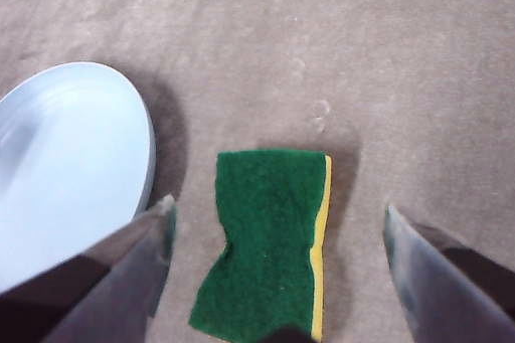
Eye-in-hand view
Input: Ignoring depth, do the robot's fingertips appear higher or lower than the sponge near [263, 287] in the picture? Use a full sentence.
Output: In the picture, the robot's fingertips appear higher than the sponge near [263, 287].
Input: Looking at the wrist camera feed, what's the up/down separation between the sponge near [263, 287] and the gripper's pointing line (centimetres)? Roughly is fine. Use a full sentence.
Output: Viewed through the wrist-mounted camera, the sponge near [263, 287] is displaced vertically from the gripper's boresight by 9cm down.
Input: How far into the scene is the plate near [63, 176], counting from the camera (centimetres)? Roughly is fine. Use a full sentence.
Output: Seen from the camera, the plate near [63, 176] lies at a depth of 35cm.
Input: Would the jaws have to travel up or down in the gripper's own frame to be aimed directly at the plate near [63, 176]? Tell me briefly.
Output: Move down.
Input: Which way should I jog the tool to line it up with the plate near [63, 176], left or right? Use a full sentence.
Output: To grasp the plate near [63, 176], the jaws have to slide left.
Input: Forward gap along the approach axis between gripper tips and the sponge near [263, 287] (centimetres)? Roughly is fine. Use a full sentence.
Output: The axial distance from the jaws to the sponge near [263, 287] is 7cm.
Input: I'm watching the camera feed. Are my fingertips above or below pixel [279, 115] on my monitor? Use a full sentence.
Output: In the image, the fingertips are below pixel [279, 115].
